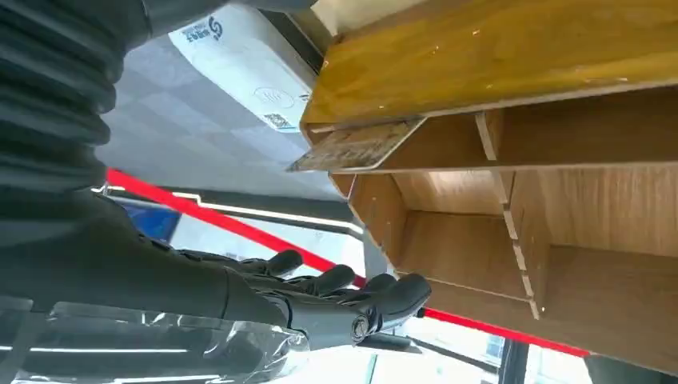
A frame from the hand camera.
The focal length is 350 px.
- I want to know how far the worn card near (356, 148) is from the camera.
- 152 mm.
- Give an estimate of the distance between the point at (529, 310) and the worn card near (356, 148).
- 172 mm.
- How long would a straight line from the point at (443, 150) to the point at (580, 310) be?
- 140 mm.
